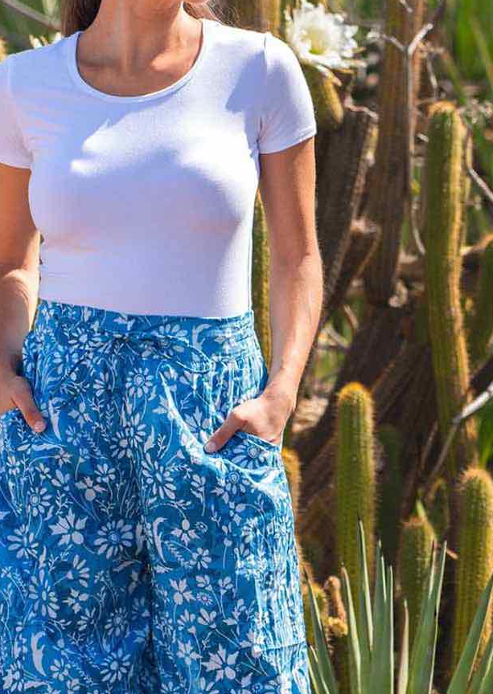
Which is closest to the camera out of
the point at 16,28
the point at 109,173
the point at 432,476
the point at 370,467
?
the point at 109,173

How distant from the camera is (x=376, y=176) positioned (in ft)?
14.2

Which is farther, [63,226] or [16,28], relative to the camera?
[16,28]

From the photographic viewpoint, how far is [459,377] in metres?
4.06

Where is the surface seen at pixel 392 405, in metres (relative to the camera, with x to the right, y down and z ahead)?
(0.40, 0.16, 4.30)

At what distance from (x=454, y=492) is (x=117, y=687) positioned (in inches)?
67.9

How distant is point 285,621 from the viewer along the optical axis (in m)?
2.54

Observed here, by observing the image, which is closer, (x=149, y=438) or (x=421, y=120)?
(x=149, y=438)

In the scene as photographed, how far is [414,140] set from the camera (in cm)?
481

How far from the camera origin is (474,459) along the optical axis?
163 inches

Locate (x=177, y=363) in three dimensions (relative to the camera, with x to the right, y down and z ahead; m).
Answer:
(-0.11, 0.03, 2.49)

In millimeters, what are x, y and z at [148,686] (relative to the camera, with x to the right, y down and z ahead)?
(-166, 574, 2593)

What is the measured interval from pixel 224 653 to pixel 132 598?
0.20 metres

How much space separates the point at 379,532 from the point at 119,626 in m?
1.65

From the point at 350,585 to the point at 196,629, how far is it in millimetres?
967

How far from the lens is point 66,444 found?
249 centimetres

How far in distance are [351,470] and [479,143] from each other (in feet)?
9.30

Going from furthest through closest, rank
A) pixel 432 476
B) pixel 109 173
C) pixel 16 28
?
pixel 16 28
pixel 432 476
pixel 109 173

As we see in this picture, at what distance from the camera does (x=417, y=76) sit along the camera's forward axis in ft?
14.7

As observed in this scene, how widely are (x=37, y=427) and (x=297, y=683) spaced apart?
1.98ft

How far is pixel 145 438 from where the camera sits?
2468mm

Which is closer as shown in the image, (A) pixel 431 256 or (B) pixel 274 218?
(B) pixel 274 218

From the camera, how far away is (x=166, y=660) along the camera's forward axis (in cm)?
253
